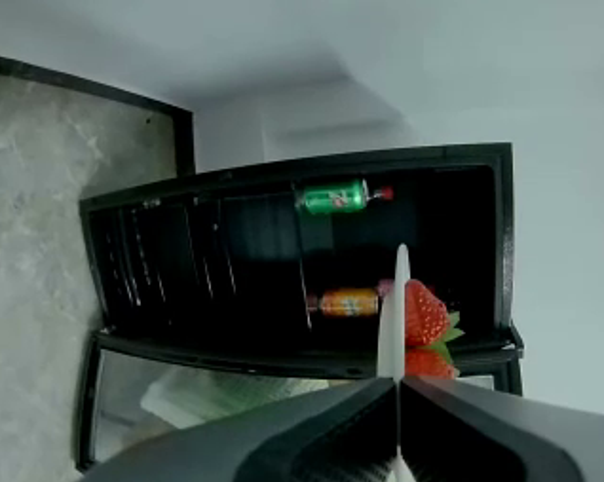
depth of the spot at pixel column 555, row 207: 60.4 cm
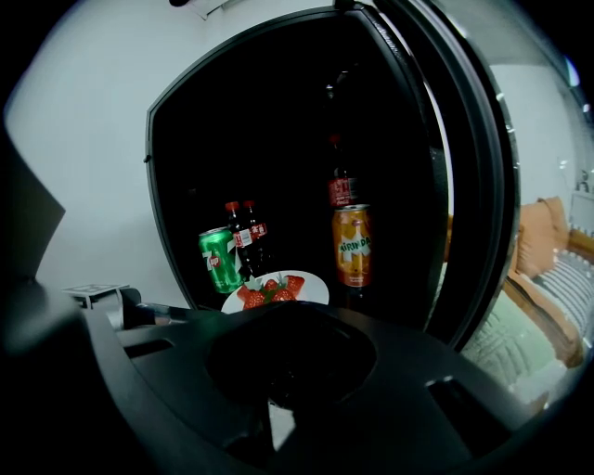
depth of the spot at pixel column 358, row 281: 17.9 cm
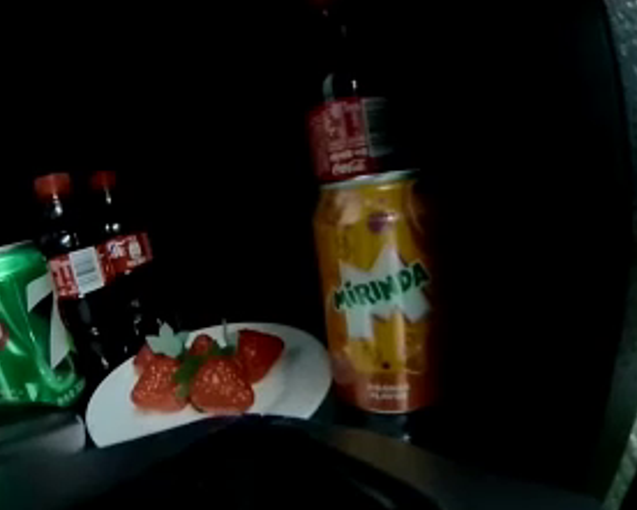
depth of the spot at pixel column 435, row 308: 14.9 cm
